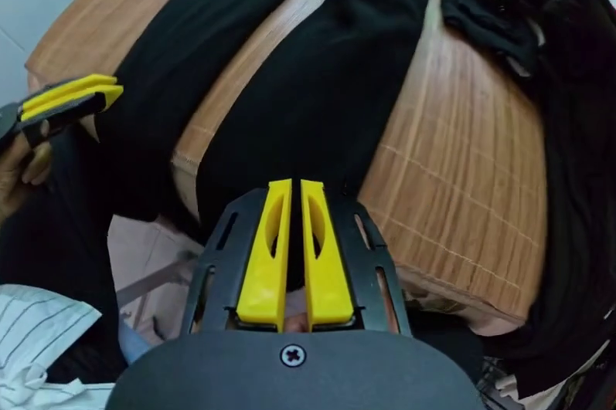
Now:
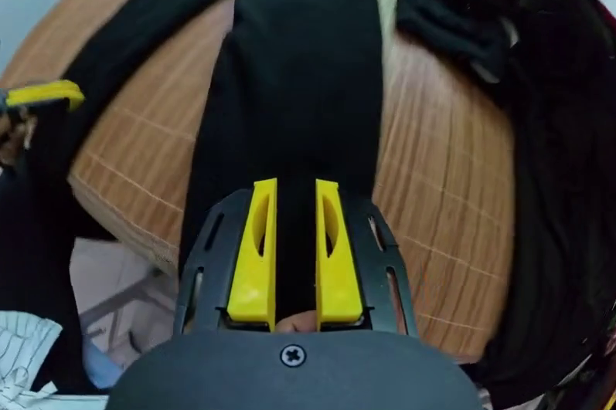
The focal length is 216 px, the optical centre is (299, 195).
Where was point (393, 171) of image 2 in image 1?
[456, 143]
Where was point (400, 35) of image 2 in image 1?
[447, 30]
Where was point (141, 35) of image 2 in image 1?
[210, 8]
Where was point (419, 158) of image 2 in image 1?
[474, 135]
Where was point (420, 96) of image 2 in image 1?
[469, 84]
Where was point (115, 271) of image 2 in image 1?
[143, 255]
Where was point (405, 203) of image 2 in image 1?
[467, 171]
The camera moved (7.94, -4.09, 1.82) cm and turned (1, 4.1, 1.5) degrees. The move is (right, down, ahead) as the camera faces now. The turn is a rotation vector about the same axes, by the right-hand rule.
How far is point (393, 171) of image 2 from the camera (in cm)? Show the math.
Same point in image 1: (456, 143)
Lens distortion: too large to triangulate
Depth by eye: about 22.9 cm
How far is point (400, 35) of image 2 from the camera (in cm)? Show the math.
Same point in image 1: (447, 30)
Lens distortion: too large to triangulate
Depth by eye: about 29.2 cm
